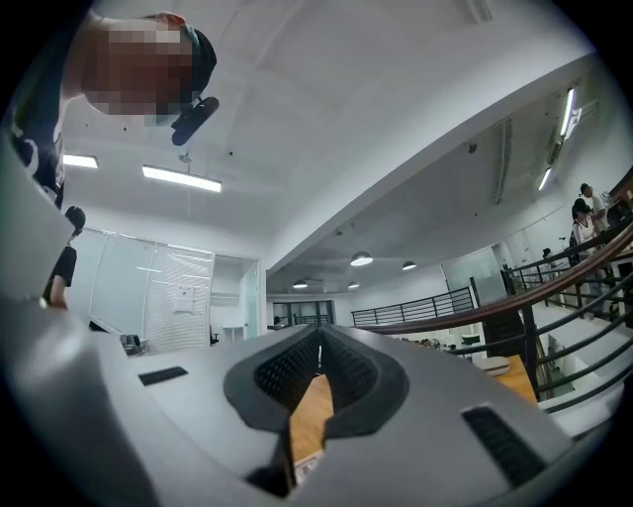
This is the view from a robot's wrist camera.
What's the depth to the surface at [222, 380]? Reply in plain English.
It's 0.04 metres away.
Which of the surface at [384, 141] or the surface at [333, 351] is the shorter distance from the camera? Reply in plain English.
The surface at [333, 351] is nearer the lens.
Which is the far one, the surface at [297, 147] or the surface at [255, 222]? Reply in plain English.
It's the surface at [255, 222].
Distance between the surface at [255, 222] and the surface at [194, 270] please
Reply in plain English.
About 1.67 metres apart.
